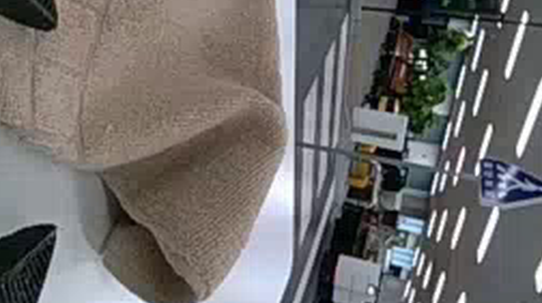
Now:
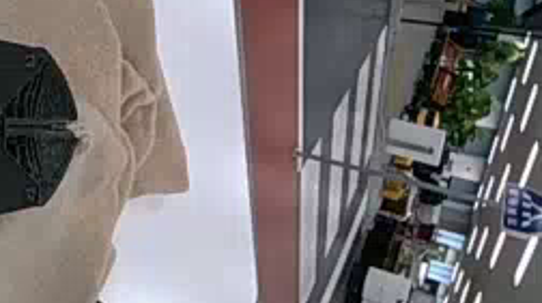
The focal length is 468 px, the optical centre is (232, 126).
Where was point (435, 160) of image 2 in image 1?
[398, 145]
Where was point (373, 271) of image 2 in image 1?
[343, 259]
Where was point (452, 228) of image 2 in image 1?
[412, 214]
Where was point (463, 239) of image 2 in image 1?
[422, 224]
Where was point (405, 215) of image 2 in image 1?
[371, 202]
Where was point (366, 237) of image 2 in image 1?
[335, 226]
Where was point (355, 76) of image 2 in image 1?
[322, 65]
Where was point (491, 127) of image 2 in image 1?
[444, 114]
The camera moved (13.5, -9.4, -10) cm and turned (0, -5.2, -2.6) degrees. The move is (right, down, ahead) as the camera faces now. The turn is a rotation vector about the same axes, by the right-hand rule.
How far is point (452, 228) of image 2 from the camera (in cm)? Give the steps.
In image 1: (412, 214)
Lens distortion: small
With the camera's turn undone = (412, 214) rotated by (0, 5.2, 2.6) degrees = (458, 227)
Shift in x = 458 - 452 = 6 px, too small to triangulate
Depth by eye ~ 1125.7 cm
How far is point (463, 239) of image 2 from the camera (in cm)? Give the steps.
In image 1: (422, 224)
Lens distortion: small
With the camera's turn undone = (422, 224) rotated by (0, 5.2, 2.6) degrees = (469, 238)
Shift in x = 469 - 463 = 6 px, too small to triangulate
Depth by eye ~ 1120.4 cm
